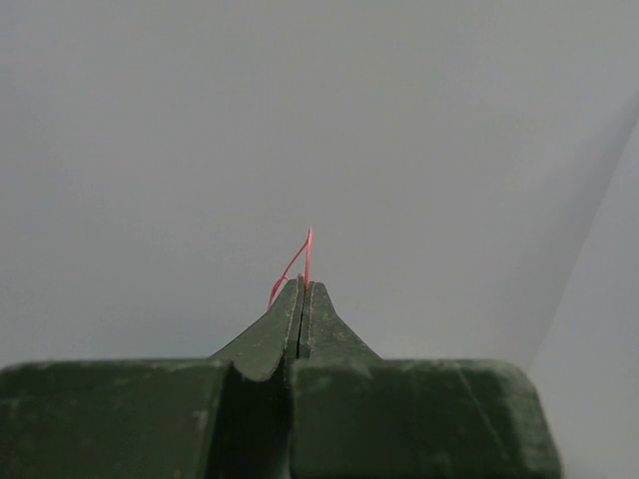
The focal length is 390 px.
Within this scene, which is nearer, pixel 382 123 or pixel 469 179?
pixel 382 123

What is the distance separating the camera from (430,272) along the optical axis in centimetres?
81.7

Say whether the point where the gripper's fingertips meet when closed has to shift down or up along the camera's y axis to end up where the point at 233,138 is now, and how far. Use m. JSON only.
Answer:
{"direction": "up", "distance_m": 0.178}

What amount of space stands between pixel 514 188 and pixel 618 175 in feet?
0.861

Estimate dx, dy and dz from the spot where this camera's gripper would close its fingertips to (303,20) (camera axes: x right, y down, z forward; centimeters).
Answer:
(-2.0, -31.9, 37.2)

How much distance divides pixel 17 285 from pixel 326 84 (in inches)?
22.90

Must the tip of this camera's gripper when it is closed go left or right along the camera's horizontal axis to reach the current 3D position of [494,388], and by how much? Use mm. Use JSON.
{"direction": "right", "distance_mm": 20}

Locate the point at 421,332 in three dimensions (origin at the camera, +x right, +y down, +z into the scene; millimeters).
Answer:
(227, 200, 891)

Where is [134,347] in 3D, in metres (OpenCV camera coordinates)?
(-0.351, 0.191, 0.723)

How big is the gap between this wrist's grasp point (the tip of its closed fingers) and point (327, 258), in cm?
59.1

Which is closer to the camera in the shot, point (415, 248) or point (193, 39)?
point (193, 39)

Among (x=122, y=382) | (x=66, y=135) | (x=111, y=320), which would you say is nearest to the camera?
(x=122, y=382)

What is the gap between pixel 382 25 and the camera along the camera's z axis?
547 mm

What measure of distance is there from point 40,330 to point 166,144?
1.305 ft

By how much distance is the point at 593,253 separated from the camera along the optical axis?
34.37 inches

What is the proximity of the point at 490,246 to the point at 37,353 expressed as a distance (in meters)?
0.888

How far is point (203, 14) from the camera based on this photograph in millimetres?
495

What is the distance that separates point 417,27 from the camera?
22.08 inches

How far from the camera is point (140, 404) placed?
3.2 cm

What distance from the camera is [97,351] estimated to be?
706mm

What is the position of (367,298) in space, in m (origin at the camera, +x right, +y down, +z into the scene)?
(0.094, 0.111, 0.809)

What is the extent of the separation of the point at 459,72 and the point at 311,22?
0.252 metres

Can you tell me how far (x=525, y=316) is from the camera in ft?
3.137

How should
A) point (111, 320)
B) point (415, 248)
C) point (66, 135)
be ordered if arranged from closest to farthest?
point (66, 135) < point (111, 320) < point (415, 248)

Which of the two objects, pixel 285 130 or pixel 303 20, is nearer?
pixel 303 20

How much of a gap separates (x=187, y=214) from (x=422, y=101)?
0.424m

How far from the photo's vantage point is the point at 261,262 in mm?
713
